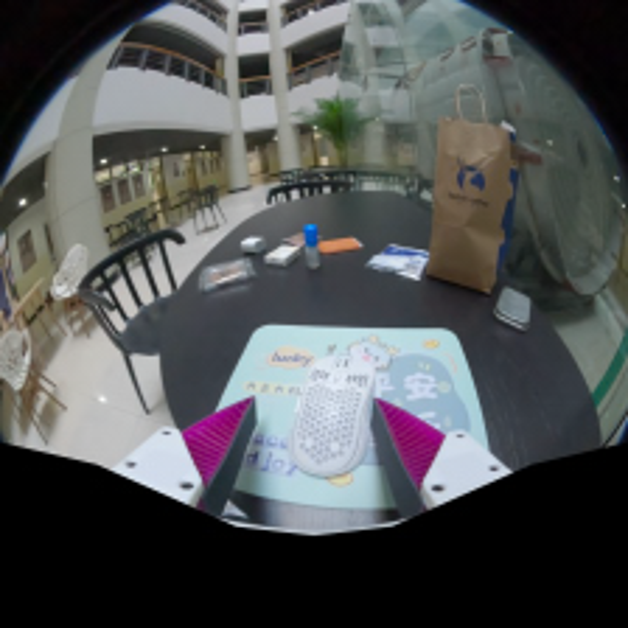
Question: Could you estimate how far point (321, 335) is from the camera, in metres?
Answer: 0.327 m.

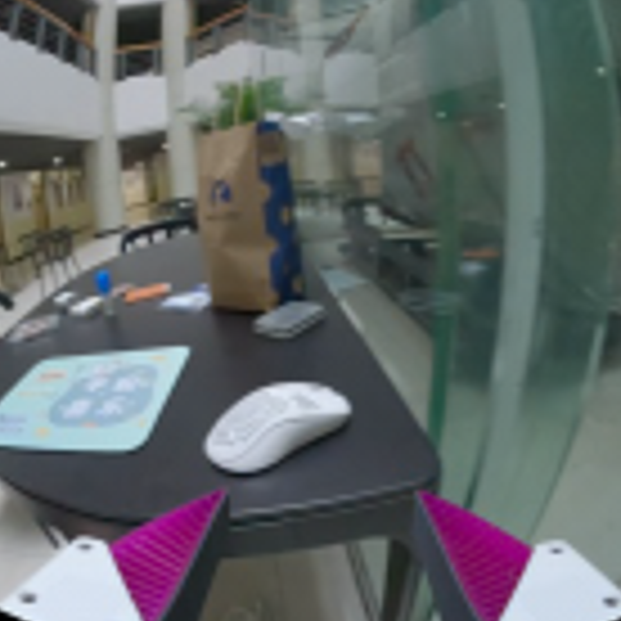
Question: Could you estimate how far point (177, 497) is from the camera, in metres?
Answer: 0.205 m.

